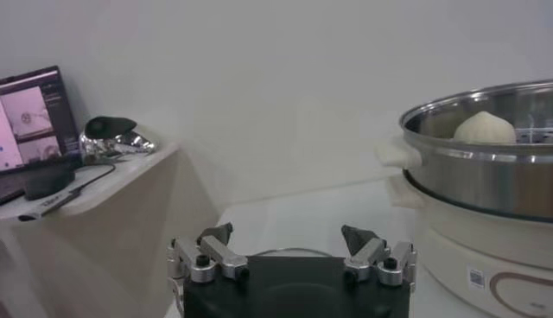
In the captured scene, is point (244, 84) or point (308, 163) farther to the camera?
point (308, 163)

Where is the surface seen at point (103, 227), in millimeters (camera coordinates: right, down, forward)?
(-527, 203, 851)

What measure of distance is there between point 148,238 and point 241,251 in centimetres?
41.7

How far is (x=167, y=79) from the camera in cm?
70.1

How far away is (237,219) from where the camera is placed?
707 millimetres

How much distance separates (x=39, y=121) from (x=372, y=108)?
0.84 m

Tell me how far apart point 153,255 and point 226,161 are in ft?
1.31

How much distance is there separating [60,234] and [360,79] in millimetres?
986

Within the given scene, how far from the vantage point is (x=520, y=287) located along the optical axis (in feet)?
0.94

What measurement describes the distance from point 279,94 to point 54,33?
0.57 meters

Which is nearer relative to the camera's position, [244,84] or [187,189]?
[244,84]

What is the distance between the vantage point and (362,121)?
2.287 ft

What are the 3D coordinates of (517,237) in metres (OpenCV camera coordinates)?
(0.229, 0.073, 0.268)

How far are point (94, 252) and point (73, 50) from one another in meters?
0.59

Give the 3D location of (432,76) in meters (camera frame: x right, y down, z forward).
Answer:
(0.358, -0.194, 0.653)

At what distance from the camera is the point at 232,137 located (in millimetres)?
735

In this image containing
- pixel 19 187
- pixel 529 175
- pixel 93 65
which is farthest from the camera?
pixel 93 65

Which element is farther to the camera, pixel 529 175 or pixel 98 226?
pixel 98 226

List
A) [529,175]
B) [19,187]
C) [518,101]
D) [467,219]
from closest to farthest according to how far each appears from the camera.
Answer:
1. [529,175]
2. [467,219]
3. [518,101]
4. [19,187]

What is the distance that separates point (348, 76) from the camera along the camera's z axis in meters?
0.67

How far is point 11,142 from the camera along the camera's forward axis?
2.433ft

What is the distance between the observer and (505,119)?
43.7 centimetres

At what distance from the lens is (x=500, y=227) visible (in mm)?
275
